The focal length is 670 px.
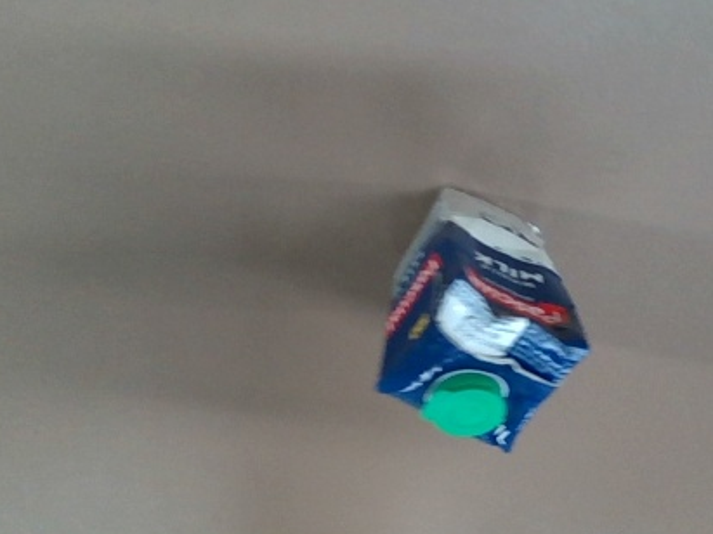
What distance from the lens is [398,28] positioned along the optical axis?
42.1 cm

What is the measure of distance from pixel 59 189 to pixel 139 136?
7.7cm

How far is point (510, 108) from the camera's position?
0.423m

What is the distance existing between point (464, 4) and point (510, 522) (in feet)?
1.307

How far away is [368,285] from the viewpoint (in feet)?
1.593

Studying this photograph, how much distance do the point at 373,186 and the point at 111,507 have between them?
1.259 feet

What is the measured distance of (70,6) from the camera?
0.458 m

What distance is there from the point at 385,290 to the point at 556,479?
20.8 centimetres

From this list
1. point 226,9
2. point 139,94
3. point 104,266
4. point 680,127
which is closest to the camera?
point 680,127

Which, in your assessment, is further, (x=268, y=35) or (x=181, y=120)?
(x=181, y=120)

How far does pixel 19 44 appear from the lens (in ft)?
1.553

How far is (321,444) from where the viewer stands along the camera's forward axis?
1.784 ft

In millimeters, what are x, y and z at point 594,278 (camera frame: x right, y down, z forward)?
(165, 8, 451)

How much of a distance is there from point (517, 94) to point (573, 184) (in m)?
0.069

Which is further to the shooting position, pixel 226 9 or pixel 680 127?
pixel 226 9

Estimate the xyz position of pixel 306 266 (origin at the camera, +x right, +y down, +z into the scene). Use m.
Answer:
(-0.035, 0.000, 0.490)

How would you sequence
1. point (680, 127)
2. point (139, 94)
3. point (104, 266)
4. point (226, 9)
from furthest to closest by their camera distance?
point (104, 266)
point (139, 94)
point (226, 9)
point (680, 127)

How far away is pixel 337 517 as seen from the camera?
56.9cm

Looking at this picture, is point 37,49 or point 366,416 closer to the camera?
point 37,49

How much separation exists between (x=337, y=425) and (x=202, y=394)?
11.1 cm

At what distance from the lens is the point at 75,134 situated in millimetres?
489

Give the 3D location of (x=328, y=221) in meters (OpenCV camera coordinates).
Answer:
(-0.018, -0.031, 0.474)

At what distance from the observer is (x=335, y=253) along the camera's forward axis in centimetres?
48.2
